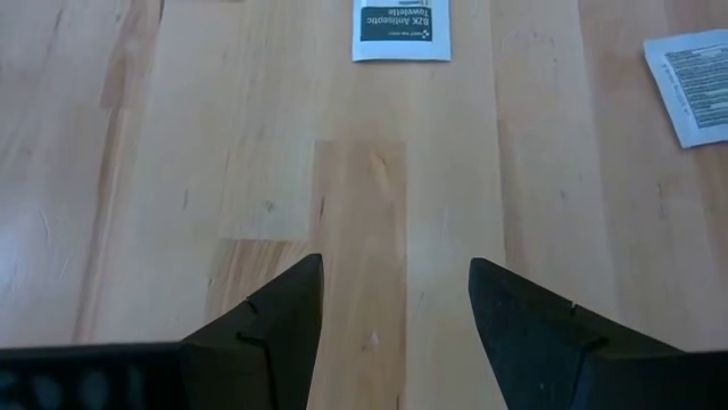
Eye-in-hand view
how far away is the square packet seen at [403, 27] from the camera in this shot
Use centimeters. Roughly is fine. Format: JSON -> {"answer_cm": 19}
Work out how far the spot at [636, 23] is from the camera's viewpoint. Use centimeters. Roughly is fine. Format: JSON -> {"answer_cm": 19}
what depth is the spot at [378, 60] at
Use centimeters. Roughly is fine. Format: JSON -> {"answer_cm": 19}
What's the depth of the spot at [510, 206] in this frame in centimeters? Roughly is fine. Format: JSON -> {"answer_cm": 17}
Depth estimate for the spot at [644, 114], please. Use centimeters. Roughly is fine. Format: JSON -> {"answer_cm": 17}
